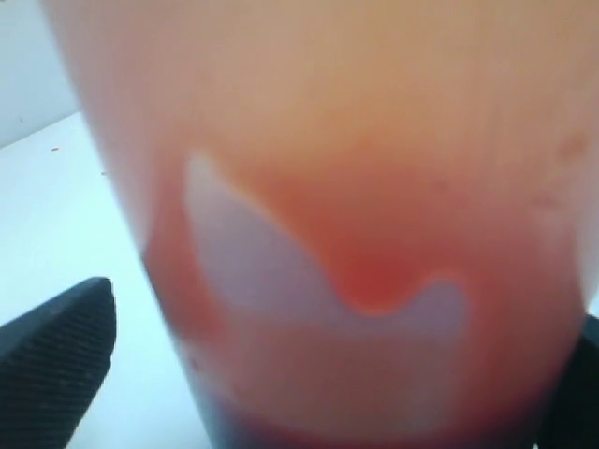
Operator: What's the z-distance of the point at (42,169) from the camera?
Robot: The point at (42,169) sits about 9.9 in away.
Operator: Estimate the distance from the camera to the point at (158,435).
Robot: I'd say 5.0 in.
Operator: please estimate depth for the point at (63,394)
Robot: Close to 3.3 in.
Operator: From this vantage point, how far off is the point at (146,311)?
Robot: The depth is 6.5 in.
